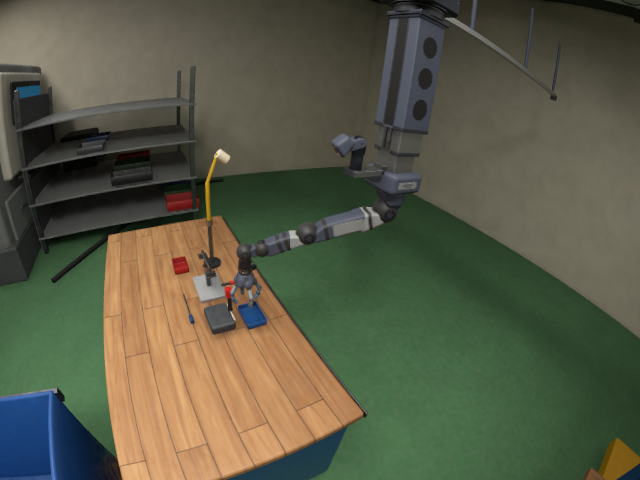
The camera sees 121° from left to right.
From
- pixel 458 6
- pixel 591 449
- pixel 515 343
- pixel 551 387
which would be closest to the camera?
pixel 458 6

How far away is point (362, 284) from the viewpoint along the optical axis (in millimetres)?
3218

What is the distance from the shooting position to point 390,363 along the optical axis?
229.8 cm

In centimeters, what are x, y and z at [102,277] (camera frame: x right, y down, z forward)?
(-237.0, 40.9, 270.1)

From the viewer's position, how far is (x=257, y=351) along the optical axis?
1259 millimetres

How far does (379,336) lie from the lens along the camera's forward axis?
2563mm

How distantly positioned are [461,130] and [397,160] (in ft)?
15.366

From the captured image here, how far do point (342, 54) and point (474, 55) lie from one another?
2886mm

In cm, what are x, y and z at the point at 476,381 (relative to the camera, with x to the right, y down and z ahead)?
(132.2, 119.6, 213.7)

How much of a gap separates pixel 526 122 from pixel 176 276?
5018 mm

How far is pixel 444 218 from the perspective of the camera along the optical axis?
5174mm

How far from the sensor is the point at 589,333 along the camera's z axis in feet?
8.642

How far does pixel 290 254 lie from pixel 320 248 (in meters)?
0.413

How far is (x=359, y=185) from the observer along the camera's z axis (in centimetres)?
615.8

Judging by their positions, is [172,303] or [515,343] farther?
[515,343]

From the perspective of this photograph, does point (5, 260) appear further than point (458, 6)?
Yes

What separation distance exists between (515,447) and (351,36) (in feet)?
24.132

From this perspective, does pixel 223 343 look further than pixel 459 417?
No

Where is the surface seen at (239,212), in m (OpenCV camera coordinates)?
(-1.207, -0.412, 4.428)

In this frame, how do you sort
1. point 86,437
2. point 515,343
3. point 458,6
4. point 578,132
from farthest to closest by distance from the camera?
point 578,132
point 515,343
point 86,437
point 458,6

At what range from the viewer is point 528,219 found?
4.067m

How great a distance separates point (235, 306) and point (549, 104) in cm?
489.5

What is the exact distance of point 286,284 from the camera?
307.6cm
